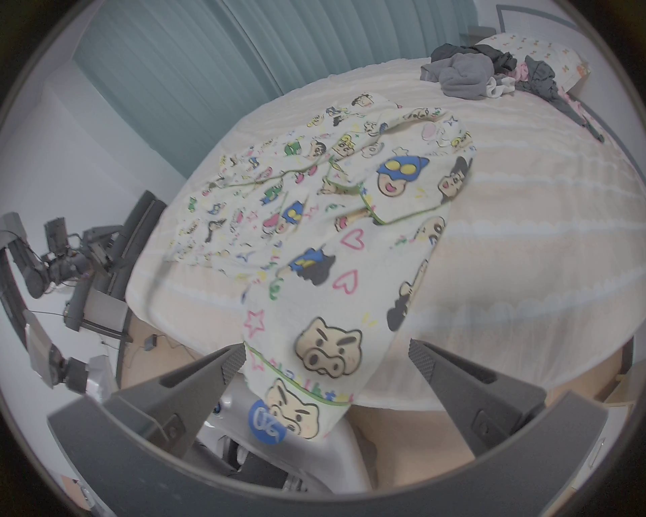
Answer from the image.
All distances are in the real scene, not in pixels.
How far apart, point to point, are the spot at x=203, y=268 and the spot at x=184, y=233?

Looks like 19.7 centimeters.

For this image, determine the depth of the spot at x=184, y=233.

36.3 centimeters.

Give the depth of the spot at x=418, y=190 relative to the camera.

About 15.2 centimeters from the camera.

